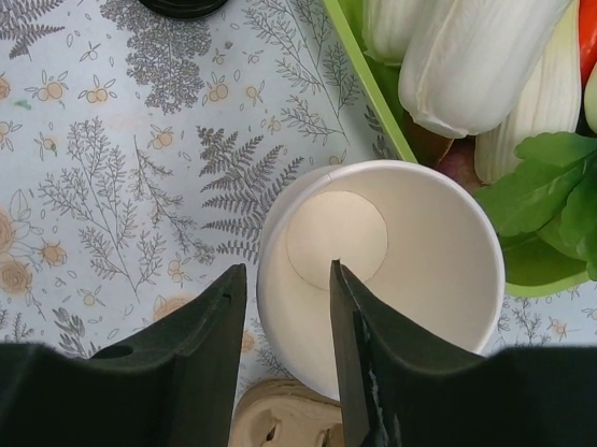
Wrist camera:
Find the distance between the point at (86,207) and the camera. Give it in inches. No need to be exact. 14in
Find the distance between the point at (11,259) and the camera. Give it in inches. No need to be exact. 14in
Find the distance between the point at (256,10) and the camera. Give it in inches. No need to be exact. 13in
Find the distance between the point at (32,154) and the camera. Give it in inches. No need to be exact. 13in
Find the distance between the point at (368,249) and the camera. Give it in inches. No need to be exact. 9in
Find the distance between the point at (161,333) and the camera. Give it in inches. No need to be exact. 3in
